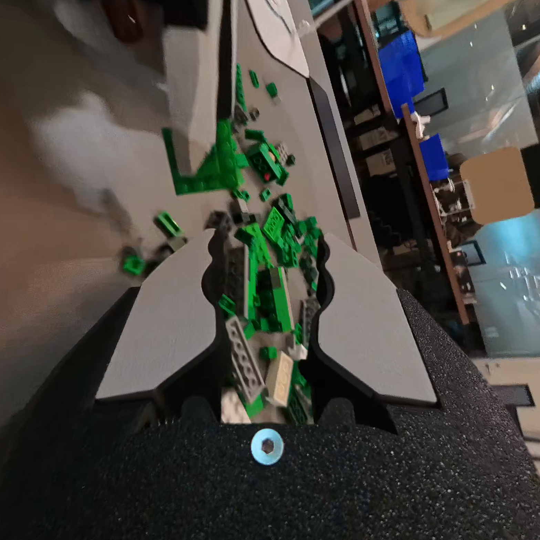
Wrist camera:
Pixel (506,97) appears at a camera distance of 281.6 cm.
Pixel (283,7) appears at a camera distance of 39.7 cm.
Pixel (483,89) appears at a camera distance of 288.2 cm.
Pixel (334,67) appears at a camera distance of 196.7 cm.
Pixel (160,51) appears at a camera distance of 10.4 cm.
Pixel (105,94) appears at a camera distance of 13.9 cm.
